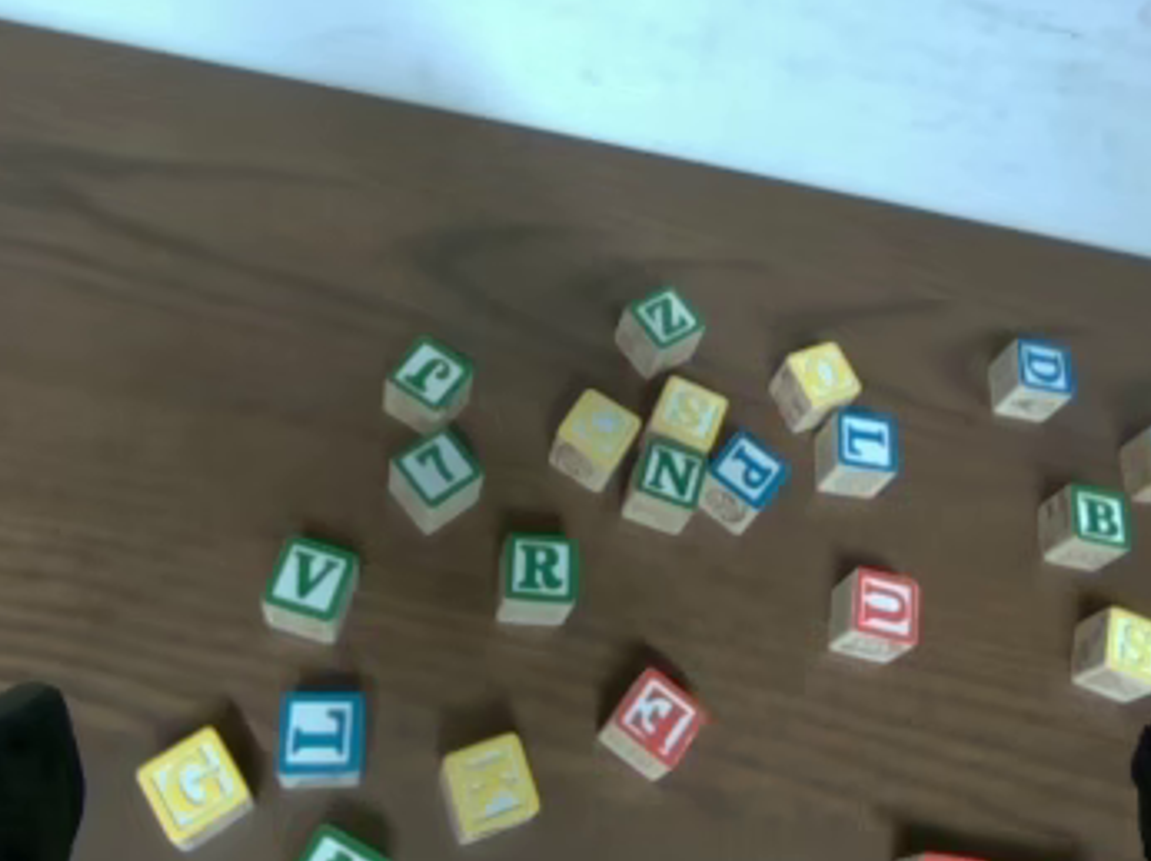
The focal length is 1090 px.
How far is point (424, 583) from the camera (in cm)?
47.1
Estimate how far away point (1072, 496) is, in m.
0.525
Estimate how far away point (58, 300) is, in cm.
50.6
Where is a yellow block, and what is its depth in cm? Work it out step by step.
Pixel: (493, 796)
Opposite edges: (474, 744), (503, 830)
Size in the image = √((503 − 474)² + (830 − 744)²) = 91 px
True size ≈ 3.2 cm
Distance = focal length × true size ÷ size in the image = 1090 × 3.2 ÷ 91 = 38.3 cm
